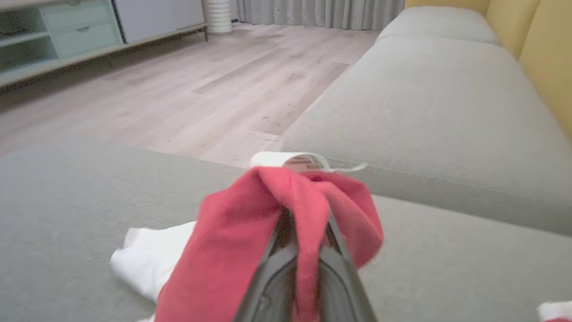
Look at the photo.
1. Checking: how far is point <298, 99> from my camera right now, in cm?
168.7
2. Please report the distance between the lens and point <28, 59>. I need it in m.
1.878
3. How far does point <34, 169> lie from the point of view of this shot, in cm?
47.6
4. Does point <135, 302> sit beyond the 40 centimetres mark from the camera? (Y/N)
N
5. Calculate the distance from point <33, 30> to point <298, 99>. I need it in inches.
61.1
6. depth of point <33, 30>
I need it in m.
1.809
